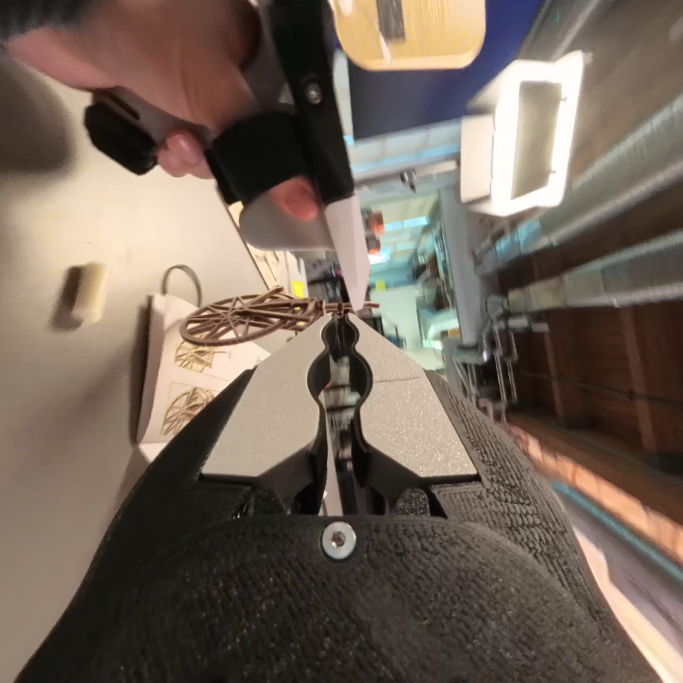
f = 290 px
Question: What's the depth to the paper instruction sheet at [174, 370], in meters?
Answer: Roughly 0.172 meters.

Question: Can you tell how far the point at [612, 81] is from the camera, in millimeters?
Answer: The point at [612, 81] sits about 2473 millimeters away.

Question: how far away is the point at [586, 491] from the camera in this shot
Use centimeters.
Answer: About 298.7 centimeters from the camera.

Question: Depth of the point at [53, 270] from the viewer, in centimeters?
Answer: 12.2 centimeters, roughly.

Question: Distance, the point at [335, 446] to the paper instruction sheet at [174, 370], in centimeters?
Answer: Estimated: 488.5 centimeters.

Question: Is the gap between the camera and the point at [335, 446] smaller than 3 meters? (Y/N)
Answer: N.

